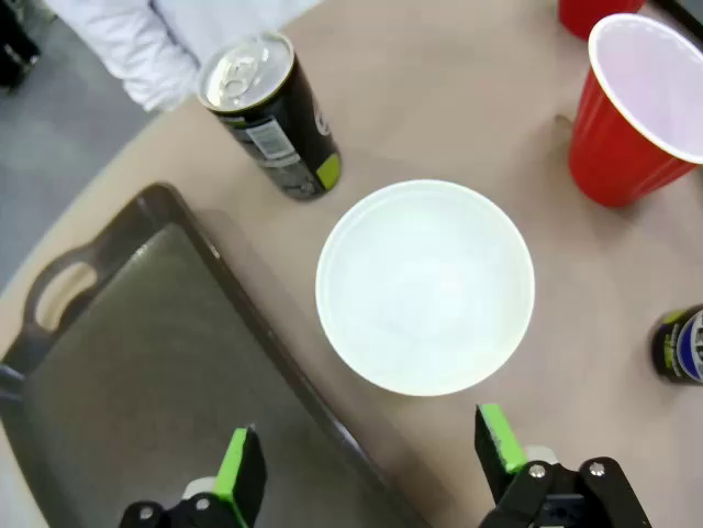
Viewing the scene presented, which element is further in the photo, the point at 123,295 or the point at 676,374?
the point at 123,295

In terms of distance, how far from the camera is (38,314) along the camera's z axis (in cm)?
28.4

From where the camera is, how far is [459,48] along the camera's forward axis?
0.285 metres

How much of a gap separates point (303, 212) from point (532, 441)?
213 millimetres

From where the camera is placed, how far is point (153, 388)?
0.845 ft

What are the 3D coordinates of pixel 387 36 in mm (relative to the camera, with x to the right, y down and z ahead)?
(31, -198, 298)

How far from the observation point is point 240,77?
0.550 feet

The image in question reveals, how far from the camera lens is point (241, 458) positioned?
0.105 m

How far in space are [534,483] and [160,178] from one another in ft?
1.064

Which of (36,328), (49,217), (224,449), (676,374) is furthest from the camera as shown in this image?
(49,217)

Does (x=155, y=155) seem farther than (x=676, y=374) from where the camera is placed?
Yes

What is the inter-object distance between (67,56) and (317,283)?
2.228 metres

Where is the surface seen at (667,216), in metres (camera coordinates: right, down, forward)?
(0.235, -0.040, 0.228)

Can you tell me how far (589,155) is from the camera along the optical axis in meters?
0.202

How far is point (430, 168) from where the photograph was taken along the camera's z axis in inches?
10.38

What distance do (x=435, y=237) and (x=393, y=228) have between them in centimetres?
2.3

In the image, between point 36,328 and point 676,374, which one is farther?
point 36,328

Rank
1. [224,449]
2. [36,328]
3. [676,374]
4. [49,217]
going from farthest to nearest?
[49,217]
[36,328]
[224,449]
[676,374]

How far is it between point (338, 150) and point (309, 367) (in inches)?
5.99

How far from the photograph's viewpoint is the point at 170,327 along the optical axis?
266 mm

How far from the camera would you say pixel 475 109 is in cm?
26.9

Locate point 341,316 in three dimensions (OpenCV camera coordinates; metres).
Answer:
(-0.005, 0.024, 0.204)

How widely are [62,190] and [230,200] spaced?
1406 millimetres
